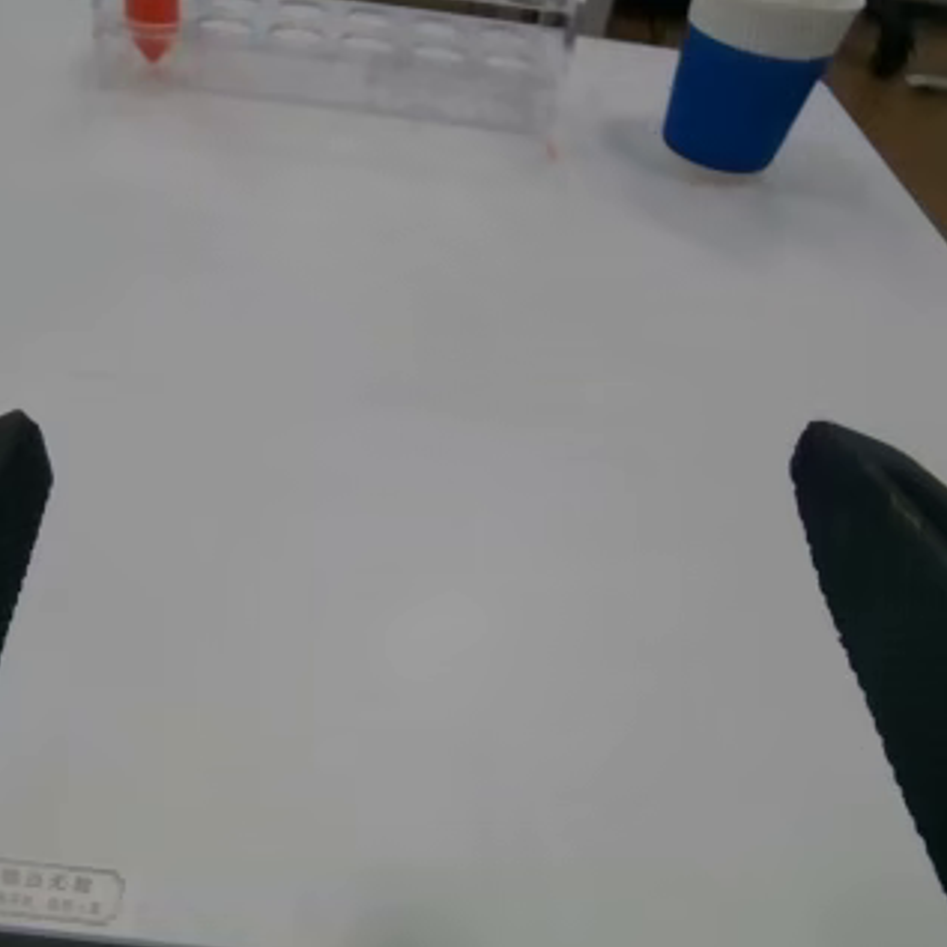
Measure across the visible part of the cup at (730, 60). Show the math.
Actual size ≈ 6.4 cm
Endpoints: (682, 50), (817, 78)
Size in the image = √((817 − 682)² + (78 − 50)²) = 138 px
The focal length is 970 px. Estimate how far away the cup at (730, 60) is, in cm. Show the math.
Depth = focal length × actual size ÷ size in the image = 970 × 6.4 ÷ 138 = 45.0 cm
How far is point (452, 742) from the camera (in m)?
0.253
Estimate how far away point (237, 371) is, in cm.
35.0
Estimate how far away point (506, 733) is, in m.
0.257
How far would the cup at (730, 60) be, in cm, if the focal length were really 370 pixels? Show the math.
Depth = focal length × actual size ÷ size in the image = 370 × 6.4 ÷ 138 = 17.2 cm
